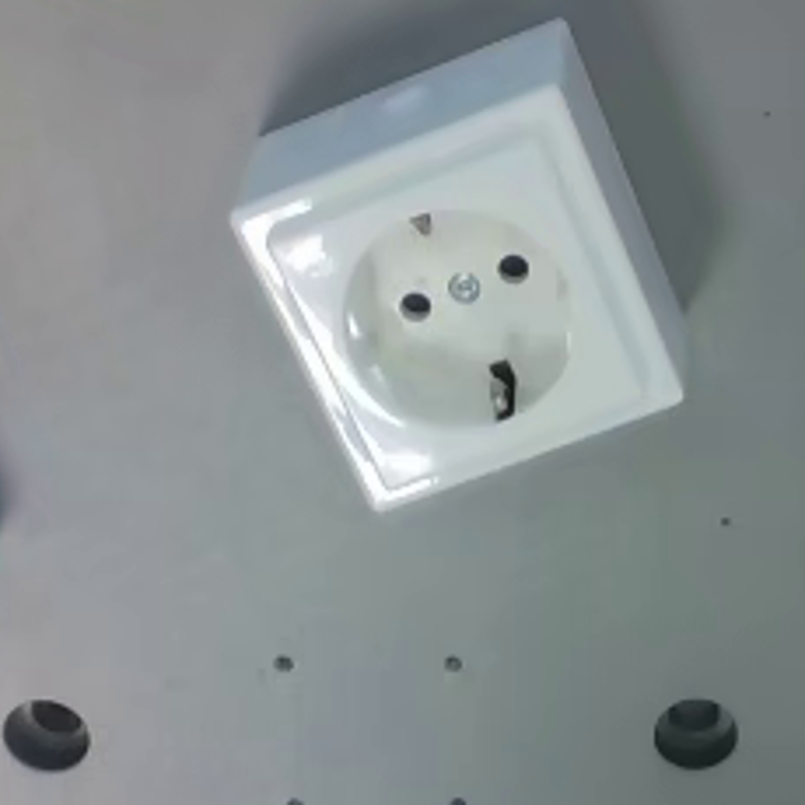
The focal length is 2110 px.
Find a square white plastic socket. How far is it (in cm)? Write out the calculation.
Position in the image: (446, 239)
Edges: (385, 87), (533, 458)
Apparent size = sqrt((533 - 385)**2 + (458 - 87)**2) = 399 px
True size ~ 7.3 cm
Distance from the camera = focal length * true size / apparent size = 2110 * 7.3 / 399 = 38.6 cm
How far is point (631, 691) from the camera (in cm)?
45.3
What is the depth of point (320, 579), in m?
0.438
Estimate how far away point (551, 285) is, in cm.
37.4
